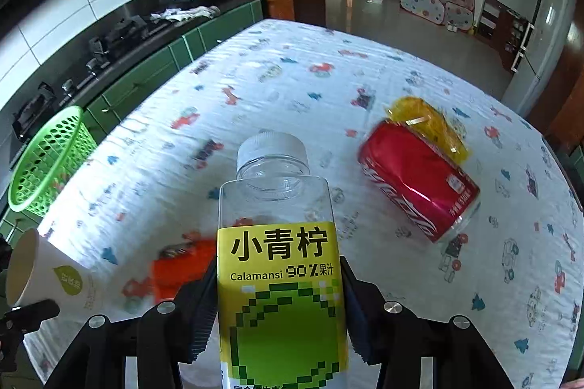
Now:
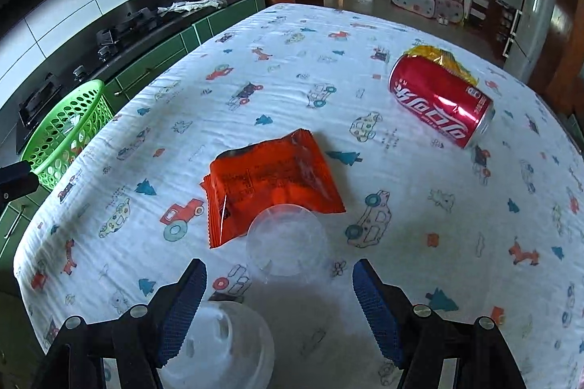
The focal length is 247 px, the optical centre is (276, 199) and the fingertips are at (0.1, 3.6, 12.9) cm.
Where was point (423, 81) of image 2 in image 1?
[396, 163]
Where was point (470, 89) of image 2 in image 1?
[452, 179]
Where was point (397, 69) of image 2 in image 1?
[370, 140]
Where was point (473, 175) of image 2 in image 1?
[438, 271]
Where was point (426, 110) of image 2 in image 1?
[395, 196]
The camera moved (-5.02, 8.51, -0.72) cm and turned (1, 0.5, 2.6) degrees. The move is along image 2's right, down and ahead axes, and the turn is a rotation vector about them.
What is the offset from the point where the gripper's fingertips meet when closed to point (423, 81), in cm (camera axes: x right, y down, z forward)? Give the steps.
Same point in image 1: (396, 163)
Lens distortion: too large to triangulate
Depth by eye ≈ 18.7 cm
Right of the camera ≈ 14.1 cm
Down from the camera ≈ -11.3 cm
From the fingertips = (right, down, depth) - fingertips = (14.1, -11.3, 18.7) - (0.1, 3.6, 12.9) = (14.0, -14.9, 5.8) cm
Between the fingers? no
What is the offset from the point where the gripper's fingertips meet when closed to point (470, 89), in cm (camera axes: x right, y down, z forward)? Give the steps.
Same point in image 1: (452, 179)
Lens distortion: too large to triangulate
Depth by eye ≈ 16.2 cm
Right of the camera ≈ 18.2 cm
Down from the camera ≈ -10.4 cm
From the fingertips = (right, down, depth) - fingertips = (18.2, -10.4, 16.2) - (0.1, 3.6, 12.9) = (18.1, -14.0, 3.3) cm
Between the fingers? no
